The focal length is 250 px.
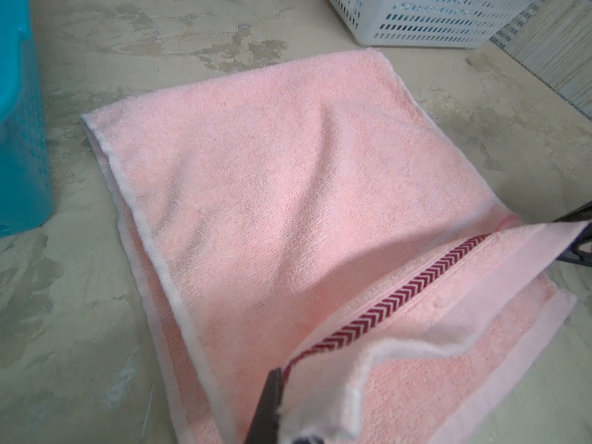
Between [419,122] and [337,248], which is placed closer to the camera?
[337,248]

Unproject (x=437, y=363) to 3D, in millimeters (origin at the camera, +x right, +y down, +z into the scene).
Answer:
(99, 93, 184)

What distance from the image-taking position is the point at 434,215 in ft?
0.815

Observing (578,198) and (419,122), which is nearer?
(419,122)

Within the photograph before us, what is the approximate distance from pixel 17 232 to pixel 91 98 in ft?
0.434

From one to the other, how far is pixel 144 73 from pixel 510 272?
1.193 ft

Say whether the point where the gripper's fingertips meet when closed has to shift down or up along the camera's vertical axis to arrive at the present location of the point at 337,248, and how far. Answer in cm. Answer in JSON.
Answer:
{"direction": "up", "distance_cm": 2.9}

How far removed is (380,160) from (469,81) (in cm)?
29.7

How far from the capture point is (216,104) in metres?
0.242

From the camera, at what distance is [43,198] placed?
0.152 m

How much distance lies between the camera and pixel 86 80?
0.747 feet

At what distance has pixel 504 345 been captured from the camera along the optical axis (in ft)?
0.683

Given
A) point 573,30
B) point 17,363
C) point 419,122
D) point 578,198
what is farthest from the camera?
point 573,30

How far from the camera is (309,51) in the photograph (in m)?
0.342

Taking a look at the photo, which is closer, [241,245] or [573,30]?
[241,245]

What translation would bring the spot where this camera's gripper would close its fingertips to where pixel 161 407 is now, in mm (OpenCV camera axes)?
(-71, 51, 46)

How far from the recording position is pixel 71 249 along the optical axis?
16.3cm

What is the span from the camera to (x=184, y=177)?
0.198 metres

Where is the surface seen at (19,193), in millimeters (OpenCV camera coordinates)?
(-156, -15, 132)

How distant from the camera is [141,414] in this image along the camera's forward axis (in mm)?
138

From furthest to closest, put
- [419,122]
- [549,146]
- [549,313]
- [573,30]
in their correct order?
[573,30]
[549,146]
[419,122]
[549,313]

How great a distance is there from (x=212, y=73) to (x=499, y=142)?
15.29 inches

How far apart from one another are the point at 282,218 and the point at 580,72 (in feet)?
2.184

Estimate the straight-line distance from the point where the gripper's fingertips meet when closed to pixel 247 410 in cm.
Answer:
7.1

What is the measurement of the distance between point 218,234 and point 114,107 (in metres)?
0.142

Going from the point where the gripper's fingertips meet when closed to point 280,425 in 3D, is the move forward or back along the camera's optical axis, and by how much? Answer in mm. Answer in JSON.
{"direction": "back", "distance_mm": 29}

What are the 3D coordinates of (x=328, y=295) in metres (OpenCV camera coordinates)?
(0.023, 0.050, 0.184)
